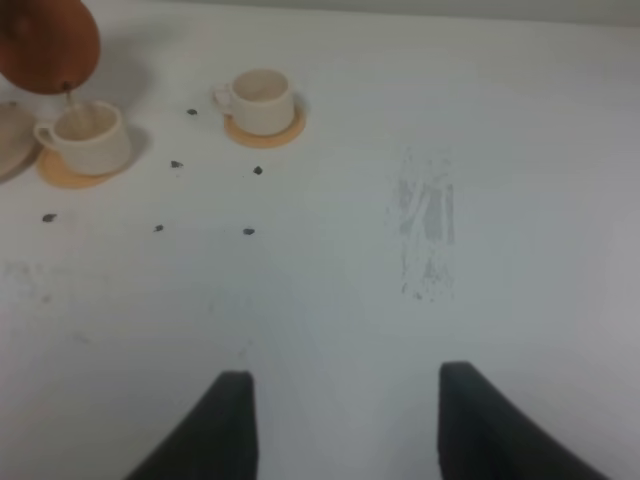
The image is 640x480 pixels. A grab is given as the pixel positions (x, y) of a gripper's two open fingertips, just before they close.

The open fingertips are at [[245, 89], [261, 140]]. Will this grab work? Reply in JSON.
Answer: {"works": true}

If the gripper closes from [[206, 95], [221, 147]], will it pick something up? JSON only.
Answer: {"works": false, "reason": "slips"}

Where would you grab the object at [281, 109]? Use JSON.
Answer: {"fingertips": [[212, 119], [310, 110]]}

